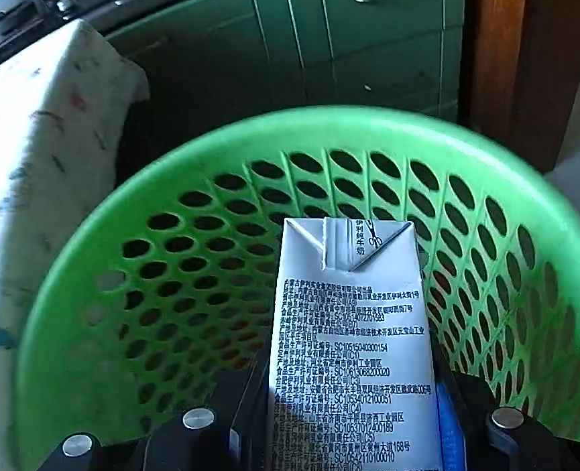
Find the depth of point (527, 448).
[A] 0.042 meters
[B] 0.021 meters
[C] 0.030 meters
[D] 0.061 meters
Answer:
[D]
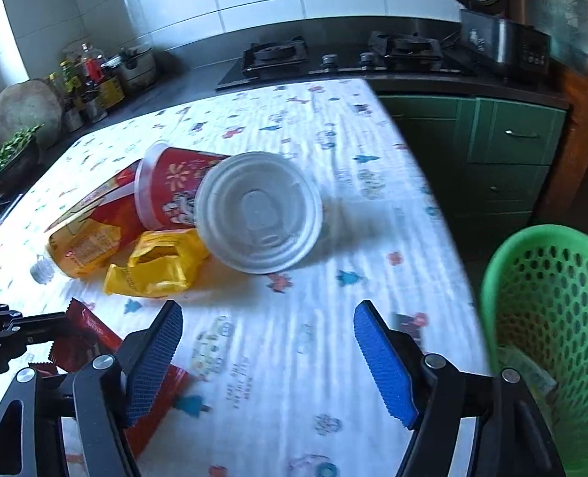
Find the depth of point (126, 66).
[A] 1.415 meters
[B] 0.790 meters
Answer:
[B]
